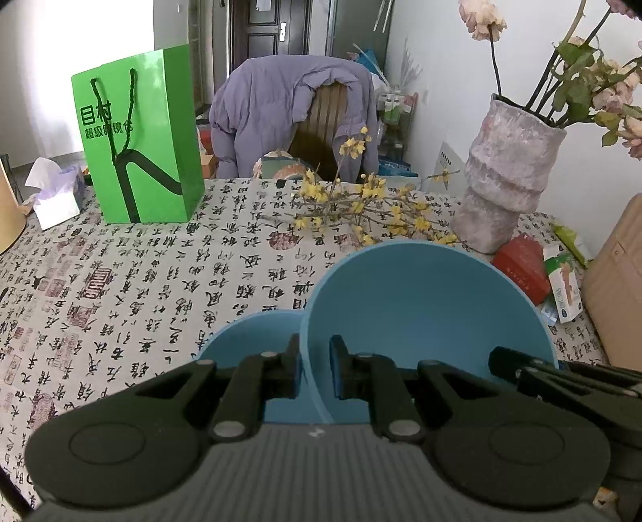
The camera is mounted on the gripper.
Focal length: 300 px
Euclidean pixel (272, 254)–the desk near (160, 281) (mm): 168
the desk near (160, 281) z-depth (mm): 380
distance from the large bowl near (425, 304) to the smaller bowl near (249, 341) (mm): 154
the large bowl near (425, 304)-pixel (363, 46) closer to camera: large bowl near (425, 304)
sensor-to-pixel (475, 102) distance (mm): 1051
est. distance pixel (475, 102) to pixel (453, 423) (mm): 1421
the smaller bowl near (249, 341) vs pixel (453, 423) closest: pixel (453, 423)
real distance pixel (363, 46) to pixel (476, 190) (mm): 2793
